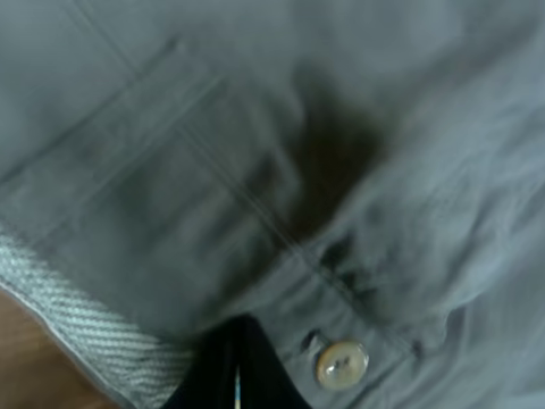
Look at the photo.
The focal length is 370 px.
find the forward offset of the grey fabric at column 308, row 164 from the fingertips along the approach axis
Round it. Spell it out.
Two centimetres.
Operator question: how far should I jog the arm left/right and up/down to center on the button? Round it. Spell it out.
Right: three centimetres, then down: two centimetres.
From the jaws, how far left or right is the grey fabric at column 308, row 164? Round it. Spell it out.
Right: two centimetres.
